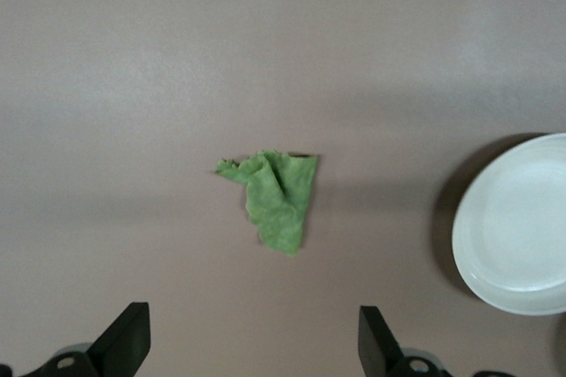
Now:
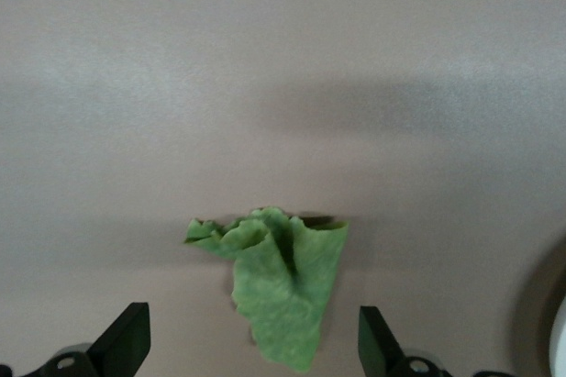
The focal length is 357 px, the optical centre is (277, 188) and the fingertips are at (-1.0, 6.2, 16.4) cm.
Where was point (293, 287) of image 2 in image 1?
[284, 197]
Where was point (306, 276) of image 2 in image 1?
[291, 190]
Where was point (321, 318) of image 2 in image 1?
[302, 219]
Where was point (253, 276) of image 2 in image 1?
[259, 192]
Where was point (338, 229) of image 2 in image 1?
[310, 157]
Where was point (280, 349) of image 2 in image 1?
[277, 240]
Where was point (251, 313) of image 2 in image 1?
[258, 219]
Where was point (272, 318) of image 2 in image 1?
[272, 222]
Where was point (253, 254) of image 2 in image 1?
[258, 177]
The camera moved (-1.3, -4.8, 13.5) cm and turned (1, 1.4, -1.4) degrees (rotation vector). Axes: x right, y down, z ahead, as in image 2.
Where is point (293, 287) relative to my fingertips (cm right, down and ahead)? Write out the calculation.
Match in image 1: (284, 197)
Lens distortion: small
Corrected for the turn = (284, 197) rotated by (-1, -1.4, 1.4) degrees = (275, 203)
Disparity in y = 203 − 287 = -84 px
Pixels from centre = 203 − 188 = 15 px
Depth = (focal length × move down − pixels from centre × move ahead) / disparity = (357 × (-4.8) − 15 × 13.5) / (-84) = (-1713.6 − 202.5) / (-84) = -1916.1 / (-84) = 22.8 cm
Right of the camera = (x − centre x) × depth / focal length = (293 − 277) × 22.8 / 357 = 1.0 cm
Down from the camera = (y − centre y) × depth / focal length = (287 − 188) × 22.8 / 357 = 6.3 cm
From the fingertips = (right, down, depth) − fingertips = (1.0, 6.3, 22.8) − (-1.0, 6.2, 16.4) = (2.0, 0.1, 6.4) cm
If I closed now, would that point be between the fingertips? no
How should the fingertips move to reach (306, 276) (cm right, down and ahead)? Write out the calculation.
Match in image 1: (291, 190)
Lens distortion: small
Corrected for the turn = (291, 190) rotated by (-1, -1.4, 1.4) degrees = (282, 196)
Disparity in y = 196 − 276 = -80 px
Pixels from centre = 196 − 188 = 8 px
Depth = (focal length × move down − pixels from centre × move ahead) / disparity = (357 × (-4.8) − 8 × 13.5) / (-80) = (-1713.6 − 108) / (-80) = -1821.6 / (-80) = 22.8 cm
Right of the camera = (x − centre x) × depth / focal length = (306 − 277) × 22.8 / 357 = 1.9 cm
Down from the camera = (y − centre y) × depth / focal length = (276 − 188) × 22.8 / 357 = 5.6 cm
From the fingertips = (right, down, depth) − fingertips = (1.9, 5.6, 22.8) − (-1.0, 6.2, 16.4) = (2.9, -0.6, 6.4) cm
If I closed now, would that point be between the fingertips? no
